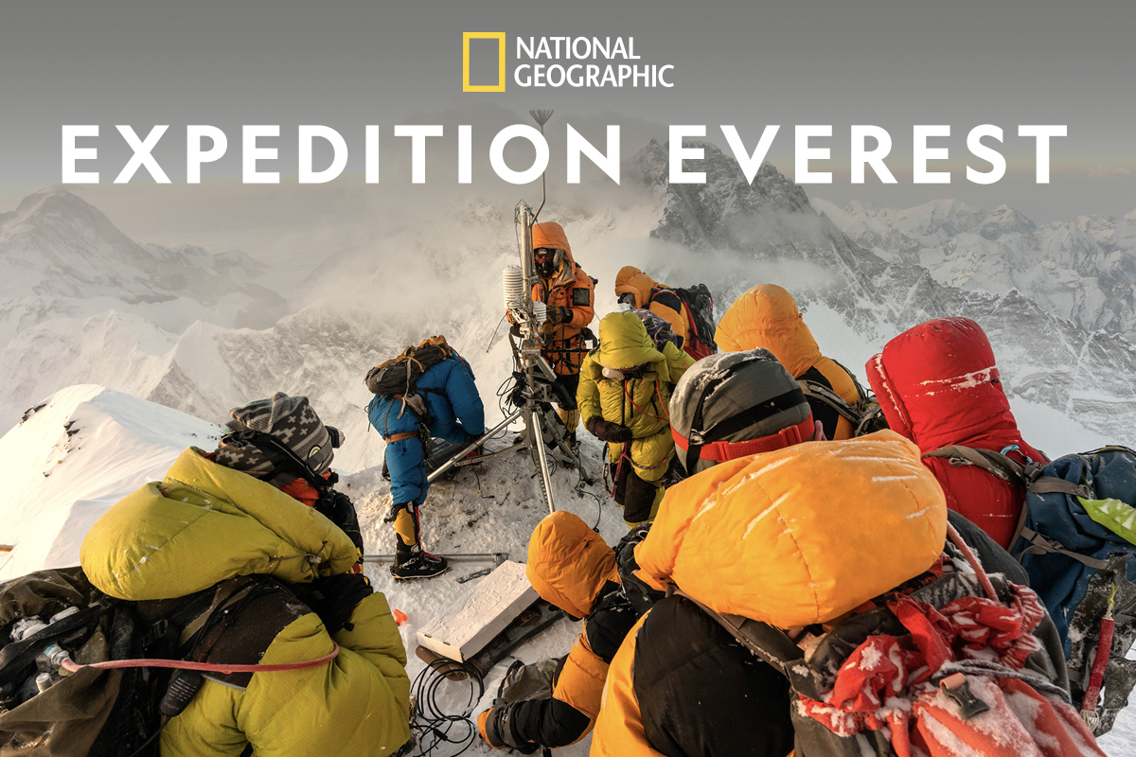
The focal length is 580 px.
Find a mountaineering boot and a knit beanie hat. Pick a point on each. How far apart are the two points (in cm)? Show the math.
Mountaineering boot: at (413, 547), depth ≈ 243.1 cm
Knit beanie hat: at (736, 409), depth ≈ 96.4 cm
Difference across the image ≈ 114.0 cm
Depth difference = 243.1 - 96.4 = 146.7 cm
Straight-line distance = √(difference across the image² + depth difference²) = √(114.0² + 146.7²) = 185.8 cm
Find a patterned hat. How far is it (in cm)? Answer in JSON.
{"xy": [284, 431], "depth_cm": 137.7}
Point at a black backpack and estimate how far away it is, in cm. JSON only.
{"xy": [407, 368], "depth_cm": 245.1}
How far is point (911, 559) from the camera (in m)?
0.698
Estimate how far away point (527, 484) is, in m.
2.854
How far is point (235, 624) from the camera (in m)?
1.022
